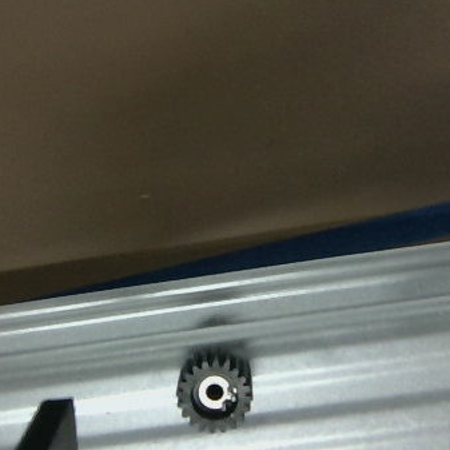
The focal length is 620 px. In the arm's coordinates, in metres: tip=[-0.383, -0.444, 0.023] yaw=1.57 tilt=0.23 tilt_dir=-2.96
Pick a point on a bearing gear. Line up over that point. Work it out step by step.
Bearing gear: at (214, 387)
Where the gripper would land: (259, 390)
Gap right in the image ≈ -0.013 m
Gap up in the image ≈ 0.001 m
Image right, in the arm's axes = (cos(yaw), sin(yaw)) = (cos(1.57), sin(1.57)) = (0.001, 1.000)
Image up, in the arm's axes = (-sin(yaw), cos(yaw)) = (-1.000, 0.001)
Move = gap right * image right + gap up * image up = -0.013 * (0.001, 1.000) + 0.001 * (-1.000, 0.001) = (-0.001, -0.013) m
Goal = tip + move = (-0.383, -0.444) + (-0.001, -0.013) = (-0.384, -0.457) m
Distance to move = sqrt((-0.001)^2 + (-0.013)^2) = 0.013 m
Lined up to begin with (within 0.02 m)? 0.013 < 0.02, so yes
